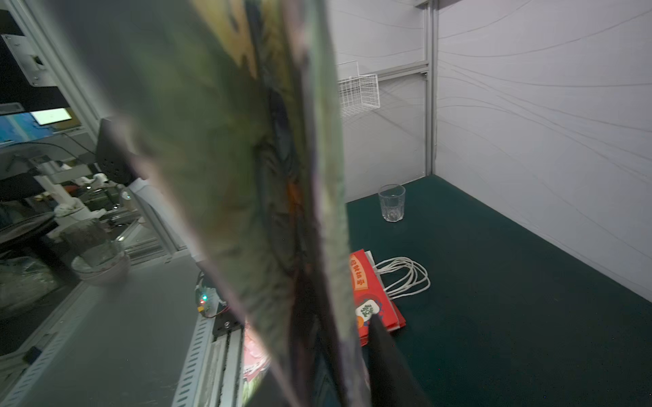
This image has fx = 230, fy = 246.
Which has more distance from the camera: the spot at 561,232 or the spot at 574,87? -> the spot at 561,232
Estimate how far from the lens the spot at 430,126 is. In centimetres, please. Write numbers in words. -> eighty-eight centimetres
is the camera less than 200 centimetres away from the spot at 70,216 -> yes
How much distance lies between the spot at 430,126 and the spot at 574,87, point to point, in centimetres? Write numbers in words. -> forty-three centimetres
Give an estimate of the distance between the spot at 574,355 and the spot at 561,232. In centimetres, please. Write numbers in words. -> thirty centimetres
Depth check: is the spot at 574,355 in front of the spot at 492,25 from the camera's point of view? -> yes
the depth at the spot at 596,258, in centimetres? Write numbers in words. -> fifty centimetres
